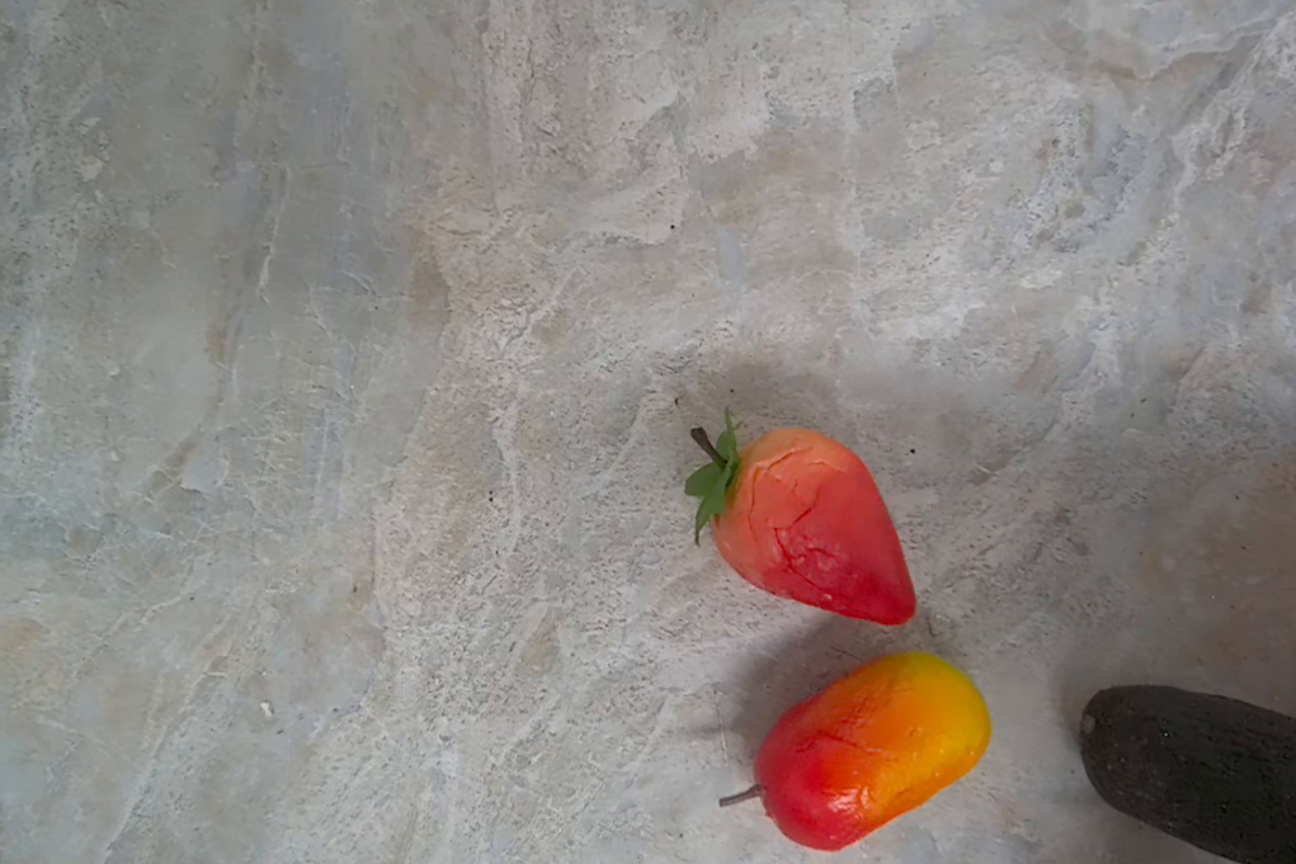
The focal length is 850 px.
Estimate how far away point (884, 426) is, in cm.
31.2
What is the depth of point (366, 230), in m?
0.30
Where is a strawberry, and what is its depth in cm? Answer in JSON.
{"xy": [790, 495], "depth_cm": 27.1}
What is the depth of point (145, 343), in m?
0.29
